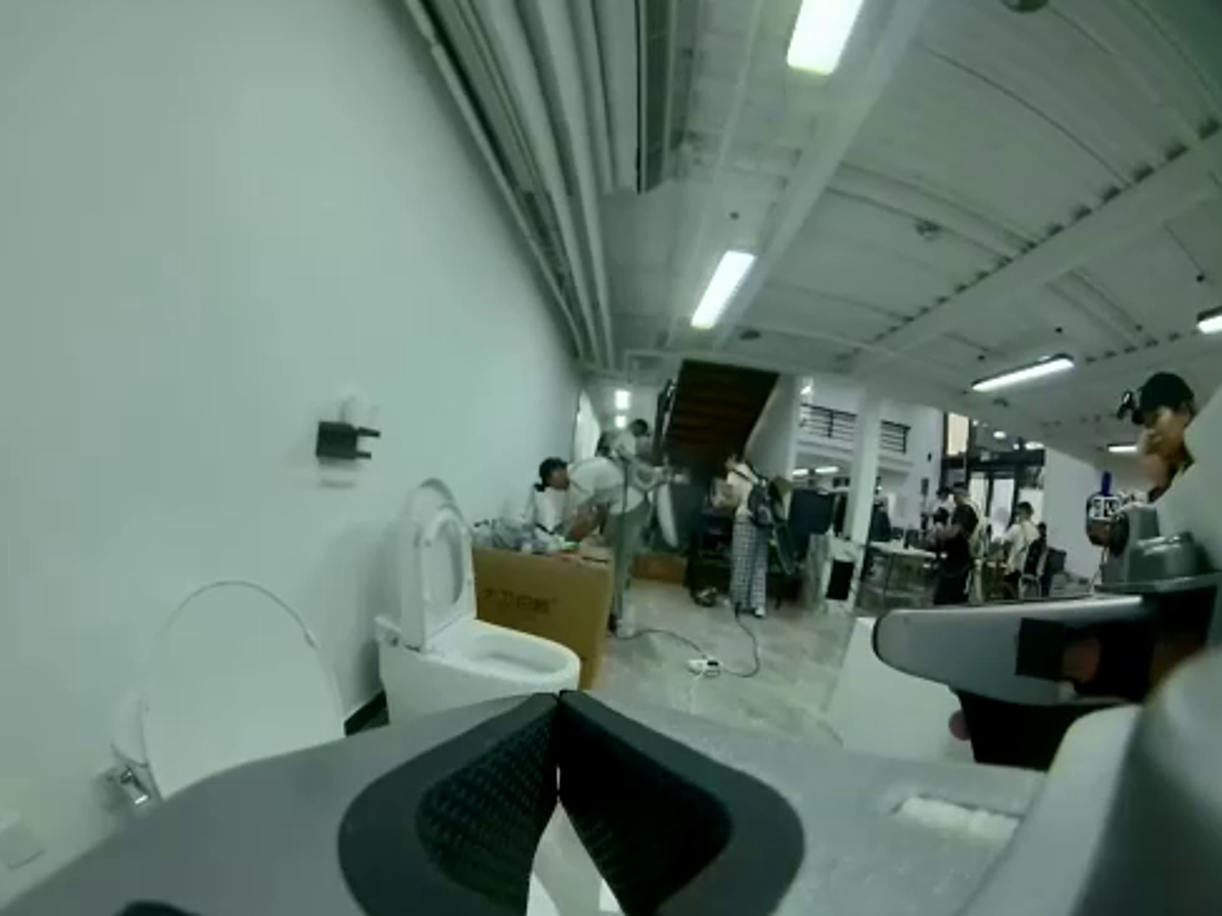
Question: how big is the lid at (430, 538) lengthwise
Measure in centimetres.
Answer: about 52.7 cm

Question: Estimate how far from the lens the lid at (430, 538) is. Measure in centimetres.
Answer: about 116.5 cm

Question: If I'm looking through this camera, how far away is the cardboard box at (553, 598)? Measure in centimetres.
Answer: about 175.2 cm

